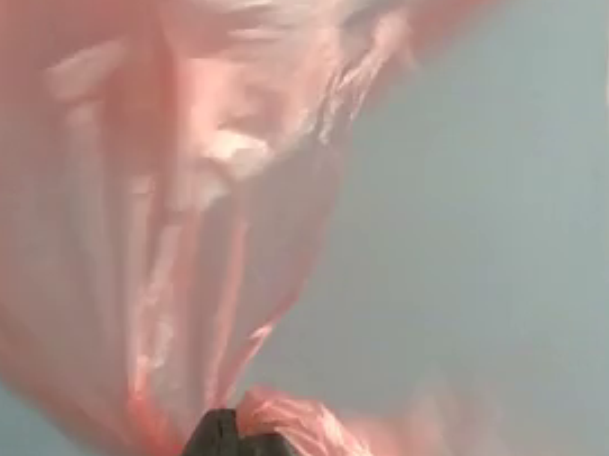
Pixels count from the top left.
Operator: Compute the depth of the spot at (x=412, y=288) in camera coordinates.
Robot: 62.0 centimeters
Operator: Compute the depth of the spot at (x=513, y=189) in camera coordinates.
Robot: 64.6 centimeters
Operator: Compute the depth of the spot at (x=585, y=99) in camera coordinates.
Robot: 67.1 centimeters
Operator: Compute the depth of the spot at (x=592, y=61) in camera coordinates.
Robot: 67.9 centimeters
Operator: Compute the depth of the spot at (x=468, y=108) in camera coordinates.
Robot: 65.1 centimeters
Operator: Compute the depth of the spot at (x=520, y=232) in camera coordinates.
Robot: 64.0 centimeters
